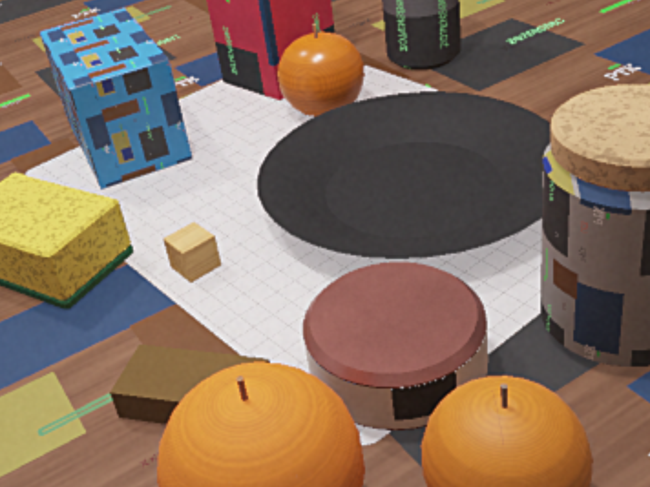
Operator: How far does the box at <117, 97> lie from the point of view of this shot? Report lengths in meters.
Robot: 0.561 m
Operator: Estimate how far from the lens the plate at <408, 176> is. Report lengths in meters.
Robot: 0.550 m
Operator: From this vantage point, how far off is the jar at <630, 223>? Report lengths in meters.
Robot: 0.350 m
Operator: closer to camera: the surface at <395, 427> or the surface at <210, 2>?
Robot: the surface at <395, 427>
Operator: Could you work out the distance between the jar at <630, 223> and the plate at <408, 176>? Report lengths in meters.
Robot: 0.214 m
